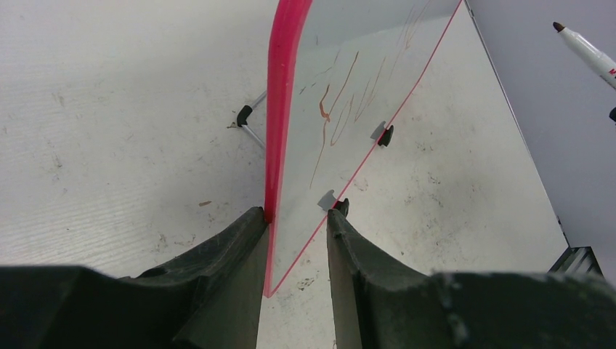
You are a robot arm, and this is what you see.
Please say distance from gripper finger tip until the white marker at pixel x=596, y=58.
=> 20.9 centimeters
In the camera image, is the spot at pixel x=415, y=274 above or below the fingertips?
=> below
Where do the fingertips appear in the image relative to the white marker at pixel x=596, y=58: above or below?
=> below
